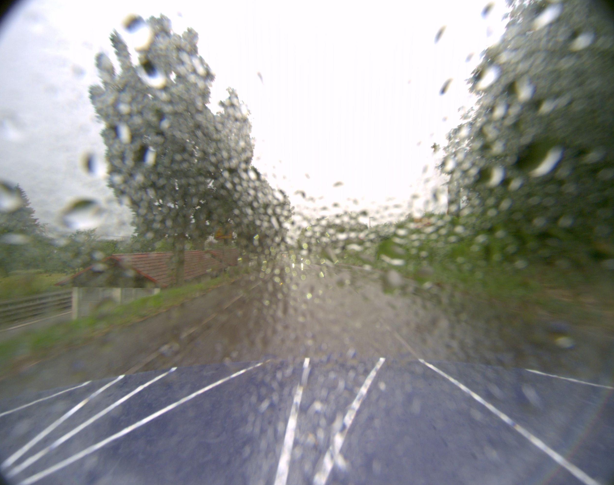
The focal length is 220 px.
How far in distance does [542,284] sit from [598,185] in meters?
2.61

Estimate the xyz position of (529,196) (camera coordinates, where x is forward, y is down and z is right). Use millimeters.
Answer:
(5731, -1166, 5711)

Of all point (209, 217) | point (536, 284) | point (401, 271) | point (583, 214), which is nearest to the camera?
point (583, 214)

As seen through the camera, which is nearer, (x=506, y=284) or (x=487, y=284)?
(x=506, y=284)

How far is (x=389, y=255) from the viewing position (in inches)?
642

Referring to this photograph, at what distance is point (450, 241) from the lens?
12313 mm

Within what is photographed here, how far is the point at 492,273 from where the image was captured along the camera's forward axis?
739 cm

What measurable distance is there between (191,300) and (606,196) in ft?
32.2

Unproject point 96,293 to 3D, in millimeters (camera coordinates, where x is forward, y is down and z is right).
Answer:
(12872, 2935, -12260)

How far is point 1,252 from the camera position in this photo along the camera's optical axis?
69.9 ft

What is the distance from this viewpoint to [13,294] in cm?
2007

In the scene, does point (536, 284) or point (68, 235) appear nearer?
point (536, 284)

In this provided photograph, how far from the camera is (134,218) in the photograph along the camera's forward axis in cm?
839

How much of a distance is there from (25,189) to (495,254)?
287ft

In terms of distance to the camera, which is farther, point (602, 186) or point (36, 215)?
point (36, 215)

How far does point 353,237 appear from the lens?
2358 inches

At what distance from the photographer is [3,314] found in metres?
16.7

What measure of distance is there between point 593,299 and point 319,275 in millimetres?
10658

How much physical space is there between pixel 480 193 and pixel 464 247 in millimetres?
2740

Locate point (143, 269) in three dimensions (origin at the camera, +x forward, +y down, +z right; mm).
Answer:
(13265, 1630, -9772)

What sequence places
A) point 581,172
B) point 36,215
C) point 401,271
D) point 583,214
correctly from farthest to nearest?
1. point 36,215
2. point 401,271
3. point 583,214
4. point 581,172

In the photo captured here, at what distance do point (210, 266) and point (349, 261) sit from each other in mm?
14715

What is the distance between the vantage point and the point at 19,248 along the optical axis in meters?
22.1
